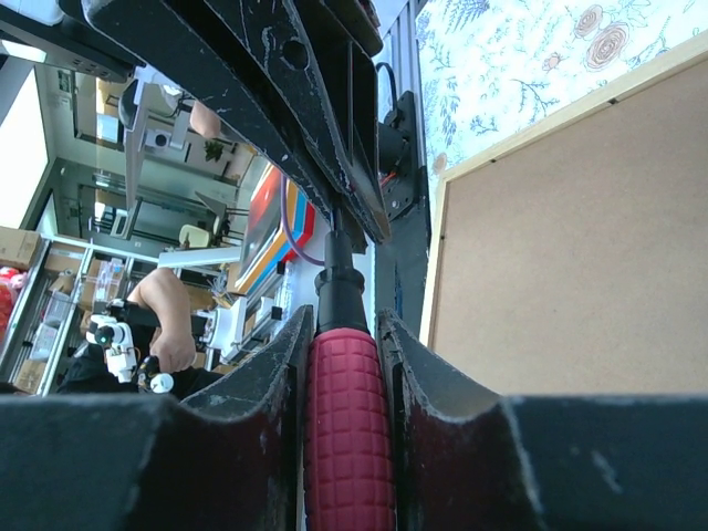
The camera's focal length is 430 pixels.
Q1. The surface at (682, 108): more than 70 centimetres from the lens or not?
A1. no

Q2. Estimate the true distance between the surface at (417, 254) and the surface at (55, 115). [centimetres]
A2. around 538.1 centimetres

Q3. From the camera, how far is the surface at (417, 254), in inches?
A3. around 20.4 inches

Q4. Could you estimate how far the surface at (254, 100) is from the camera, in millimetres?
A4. around 145 millimetres

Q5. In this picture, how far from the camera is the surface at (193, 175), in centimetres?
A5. around 568.3 centimetres

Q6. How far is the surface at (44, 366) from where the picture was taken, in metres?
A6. around 2.949 metres

